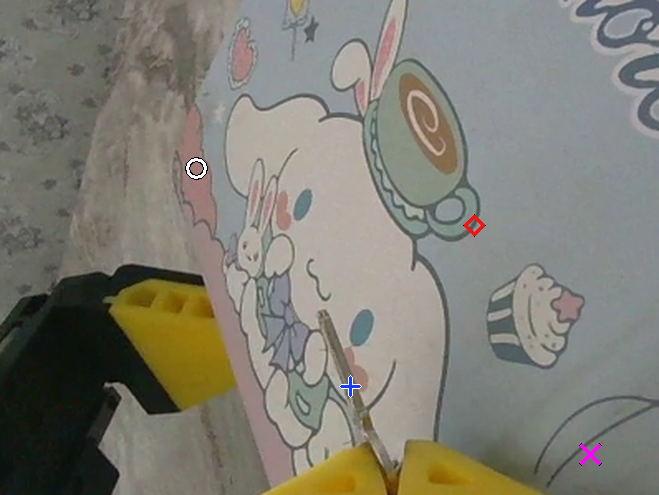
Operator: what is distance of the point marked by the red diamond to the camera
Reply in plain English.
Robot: I'd say 100 mm.
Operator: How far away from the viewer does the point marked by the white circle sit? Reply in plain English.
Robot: Looks like 193 mm.
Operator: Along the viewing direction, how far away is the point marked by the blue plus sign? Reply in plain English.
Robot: Roughly 118 mm from the viewpoint.
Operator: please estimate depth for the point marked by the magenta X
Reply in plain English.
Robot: Maybe 80 mm.
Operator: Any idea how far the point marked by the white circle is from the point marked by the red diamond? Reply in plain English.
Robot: Somewhere around 113 mm.
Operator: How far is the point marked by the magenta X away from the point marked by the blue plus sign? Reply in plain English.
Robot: That's roughly 48 mm.
